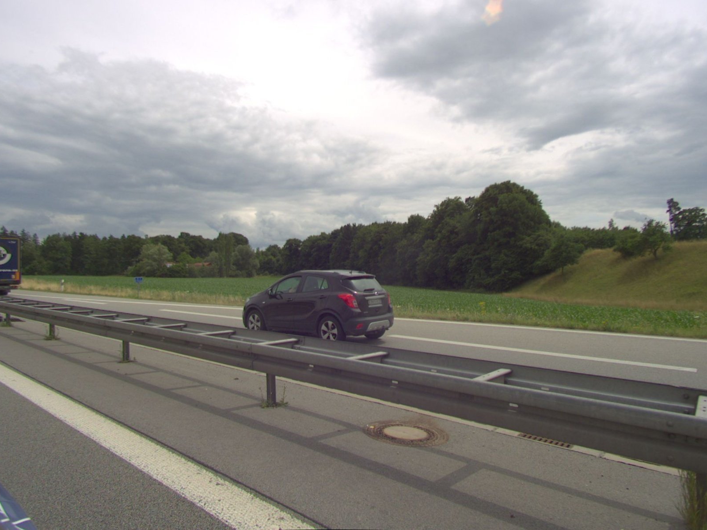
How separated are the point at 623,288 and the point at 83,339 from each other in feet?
257

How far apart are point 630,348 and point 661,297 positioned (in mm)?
62367

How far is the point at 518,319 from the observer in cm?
1376

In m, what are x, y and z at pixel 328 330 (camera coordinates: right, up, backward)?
(-0.53, -1.36, -9.46)

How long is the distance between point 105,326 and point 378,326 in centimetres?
490

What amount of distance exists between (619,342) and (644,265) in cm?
7765

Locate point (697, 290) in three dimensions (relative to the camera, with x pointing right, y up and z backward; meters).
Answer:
(44.11, -3.19, -58.65)

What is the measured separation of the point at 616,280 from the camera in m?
75.7

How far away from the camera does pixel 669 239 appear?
246ft

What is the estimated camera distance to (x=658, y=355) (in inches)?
335

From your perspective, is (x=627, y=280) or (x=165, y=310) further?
(x=627, y=280)

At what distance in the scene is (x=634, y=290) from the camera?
68402 millimetres

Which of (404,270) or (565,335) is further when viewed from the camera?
(565,335)

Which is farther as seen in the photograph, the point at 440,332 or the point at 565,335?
the point at 565,335

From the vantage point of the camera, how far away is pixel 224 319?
15.0m

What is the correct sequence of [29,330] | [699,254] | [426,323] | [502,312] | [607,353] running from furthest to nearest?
[699,254] → [502,312] → [29,330] → [607,353] → [426,323]

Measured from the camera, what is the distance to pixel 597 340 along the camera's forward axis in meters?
10.4

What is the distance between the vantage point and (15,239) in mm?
27941

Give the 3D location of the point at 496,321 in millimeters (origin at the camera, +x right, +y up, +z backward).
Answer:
(4433, -1705, -13946)

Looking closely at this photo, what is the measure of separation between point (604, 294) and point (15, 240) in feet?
251

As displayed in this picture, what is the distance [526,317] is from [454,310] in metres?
5.87

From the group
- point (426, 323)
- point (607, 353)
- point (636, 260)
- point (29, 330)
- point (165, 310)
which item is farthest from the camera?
point (636, 260)

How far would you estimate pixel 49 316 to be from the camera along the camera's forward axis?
929 cm
